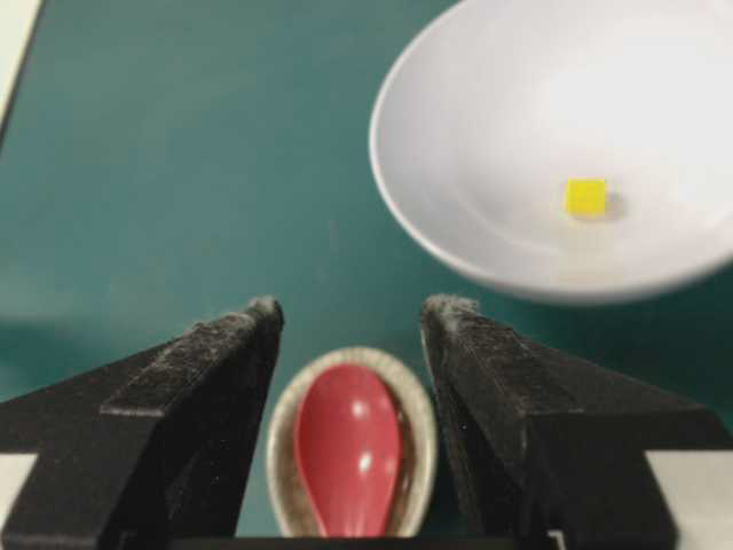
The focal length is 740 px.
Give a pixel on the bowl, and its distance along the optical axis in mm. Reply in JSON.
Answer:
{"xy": [491, 114], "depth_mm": 328}

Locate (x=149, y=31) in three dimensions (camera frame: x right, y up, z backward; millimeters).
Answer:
(-135, 162, -473)

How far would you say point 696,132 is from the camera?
301 mm

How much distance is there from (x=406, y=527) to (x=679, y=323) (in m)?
0.13

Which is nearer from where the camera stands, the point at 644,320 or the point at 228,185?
the point at 644,320

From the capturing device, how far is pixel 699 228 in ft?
0.90

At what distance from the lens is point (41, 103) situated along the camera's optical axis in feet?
1.52

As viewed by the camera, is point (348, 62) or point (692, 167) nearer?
point (692, 167)

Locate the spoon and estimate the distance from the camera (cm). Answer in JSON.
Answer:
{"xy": [346, 447], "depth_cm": 26.8}

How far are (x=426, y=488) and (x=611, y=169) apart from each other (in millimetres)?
156

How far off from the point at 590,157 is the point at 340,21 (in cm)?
18.3

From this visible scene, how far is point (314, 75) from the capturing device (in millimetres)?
409

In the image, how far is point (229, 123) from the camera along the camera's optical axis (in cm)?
40.6

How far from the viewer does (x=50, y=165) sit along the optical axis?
1.400 ft

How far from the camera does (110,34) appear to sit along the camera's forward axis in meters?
0.48

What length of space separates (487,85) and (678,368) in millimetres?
141

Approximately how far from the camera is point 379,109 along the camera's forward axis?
282mm

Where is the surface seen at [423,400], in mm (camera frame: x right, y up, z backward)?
(21, -40, -261)
